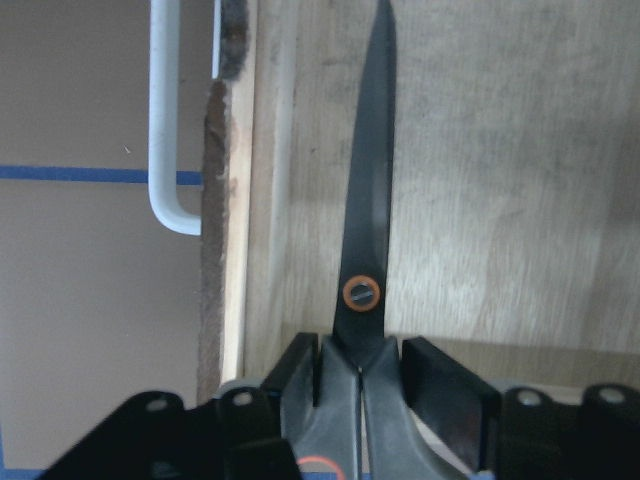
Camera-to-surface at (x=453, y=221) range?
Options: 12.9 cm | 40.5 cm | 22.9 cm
22.9 cm
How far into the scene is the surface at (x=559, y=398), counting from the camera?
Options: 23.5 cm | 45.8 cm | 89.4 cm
23.5 cm
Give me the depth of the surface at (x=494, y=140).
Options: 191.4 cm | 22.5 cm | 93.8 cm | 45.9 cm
22.5 cm
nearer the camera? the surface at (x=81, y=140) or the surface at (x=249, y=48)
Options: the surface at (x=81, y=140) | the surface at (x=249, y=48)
the surface at (x=249, y=48)
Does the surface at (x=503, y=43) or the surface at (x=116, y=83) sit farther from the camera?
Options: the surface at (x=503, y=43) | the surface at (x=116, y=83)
the surface at (x=116, y=83)
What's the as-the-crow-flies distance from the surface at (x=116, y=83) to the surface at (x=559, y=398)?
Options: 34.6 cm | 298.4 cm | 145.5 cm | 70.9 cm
34.6 cm
